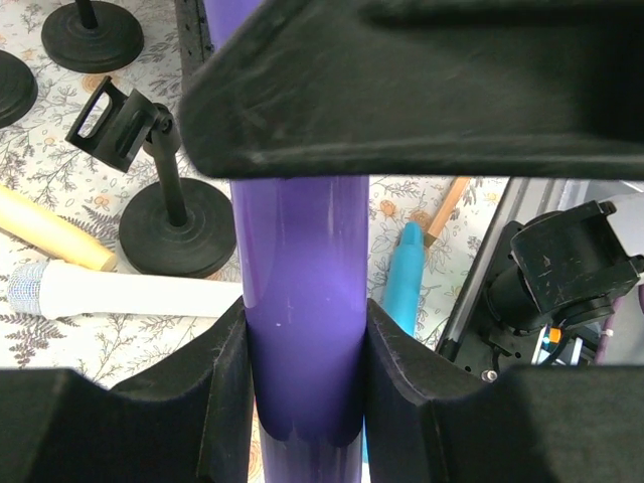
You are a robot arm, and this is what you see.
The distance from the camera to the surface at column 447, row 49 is 5.9 cm.
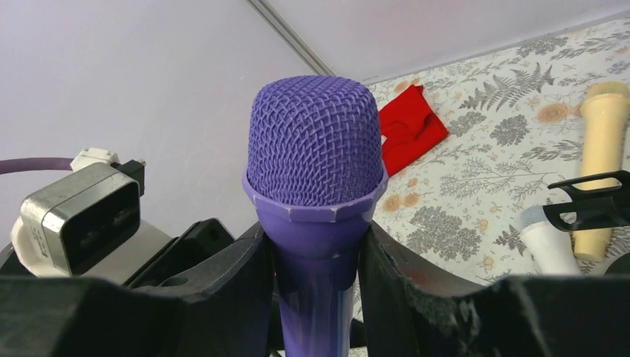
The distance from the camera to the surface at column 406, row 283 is 6.9 cm.
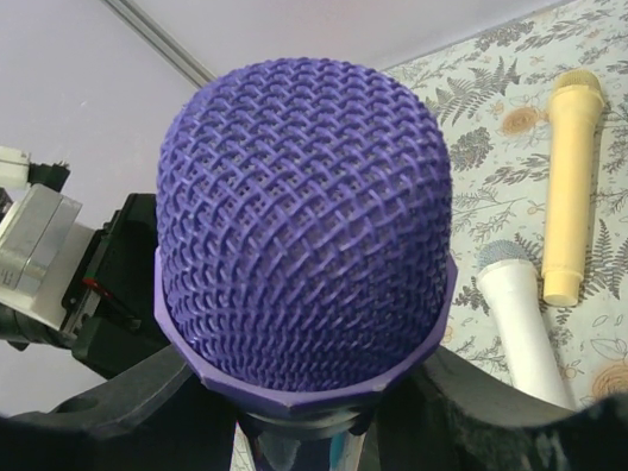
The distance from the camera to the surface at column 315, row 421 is 8.7 cm.
